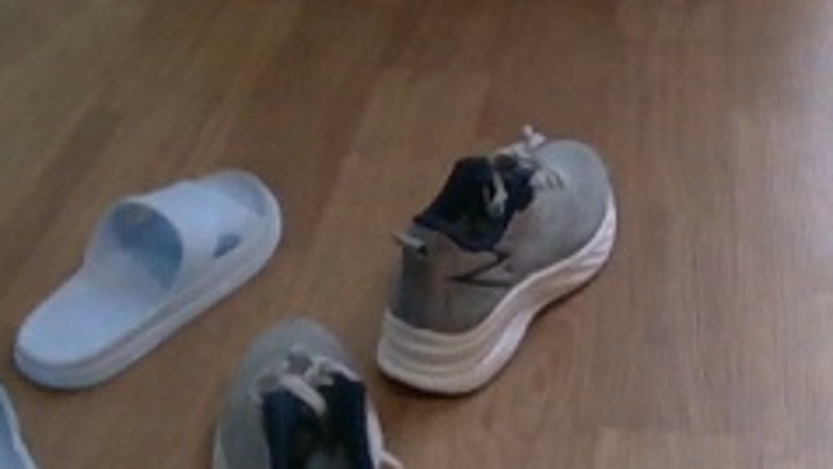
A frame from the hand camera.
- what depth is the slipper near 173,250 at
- Roughly 97.8 cm.
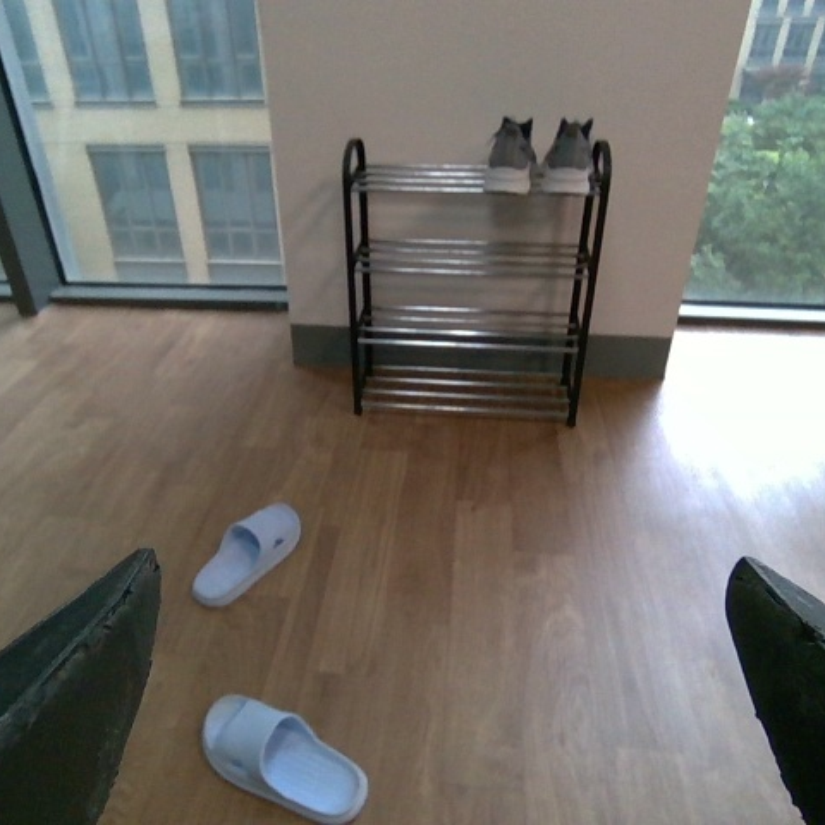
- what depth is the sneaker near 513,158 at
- Roughly 132.8 cm.
